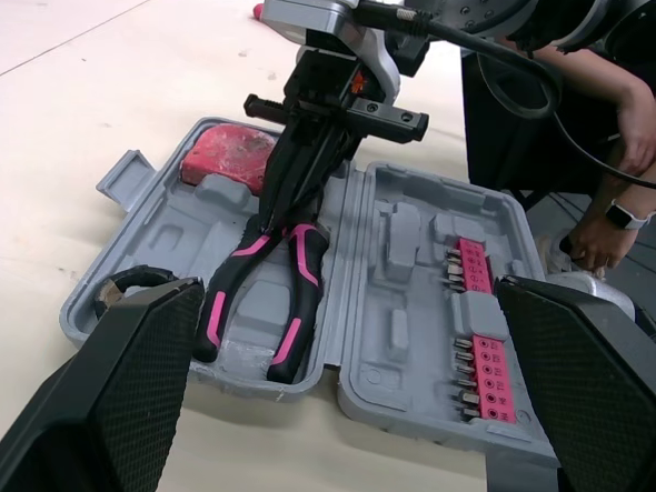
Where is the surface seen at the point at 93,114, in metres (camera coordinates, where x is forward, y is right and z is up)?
(0.336, -0.184, 0.103)

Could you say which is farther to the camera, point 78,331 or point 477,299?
point 477,299

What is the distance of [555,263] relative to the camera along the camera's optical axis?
0.944 m

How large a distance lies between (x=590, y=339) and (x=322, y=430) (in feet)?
0.493

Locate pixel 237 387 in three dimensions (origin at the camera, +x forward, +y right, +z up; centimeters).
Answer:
(17.9, -3.8, -5.9)

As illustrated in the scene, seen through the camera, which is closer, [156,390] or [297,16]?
[156,390]

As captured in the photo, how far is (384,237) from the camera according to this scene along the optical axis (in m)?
0.278

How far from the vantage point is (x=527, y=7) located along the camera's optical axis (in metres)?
0.272

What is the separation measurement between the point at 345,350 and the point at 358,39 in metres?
0.149

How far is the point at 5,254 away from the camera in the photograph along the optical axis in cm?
22.6

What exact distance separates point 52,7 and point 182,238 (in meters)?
0.395

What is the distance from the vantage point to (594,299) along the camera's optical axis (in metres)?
0.078

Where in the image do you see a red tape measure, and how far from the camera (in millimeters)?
[224, 152], 292 millimeters

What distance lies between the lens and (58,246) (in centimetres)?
23.8

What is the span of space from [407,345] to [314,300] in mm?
53

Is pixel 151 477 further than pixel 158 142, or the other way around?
pixel 158 142

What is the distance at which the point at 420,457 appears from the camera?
0.195 m

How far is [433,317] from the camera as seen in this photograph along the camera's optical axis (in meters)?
0.244
